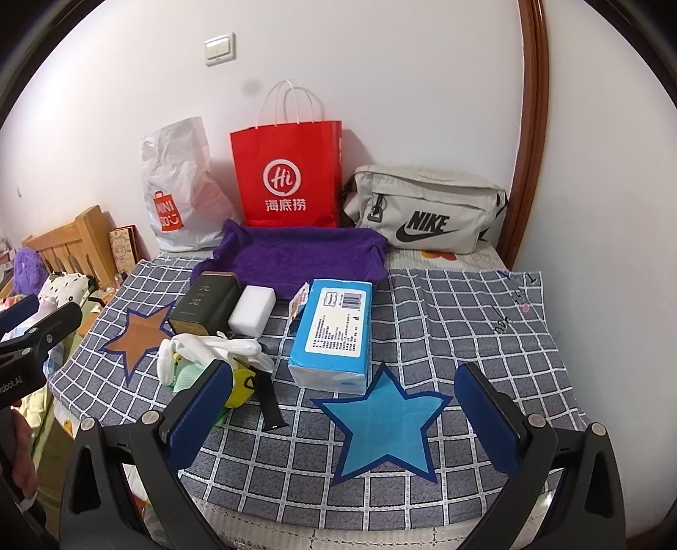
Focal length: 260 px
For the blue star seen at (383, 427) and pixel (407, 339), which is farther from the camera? Pixel (407, 339)
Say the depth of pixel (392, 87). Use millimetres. 476mm
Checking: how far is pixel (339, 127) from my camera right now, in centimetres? 50.4cm
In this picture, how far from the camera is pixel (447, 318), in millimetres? 408mm
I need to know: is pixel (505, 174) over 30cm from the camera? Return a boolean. True
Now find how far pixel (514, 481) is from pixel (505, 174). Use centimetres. 76.3cm
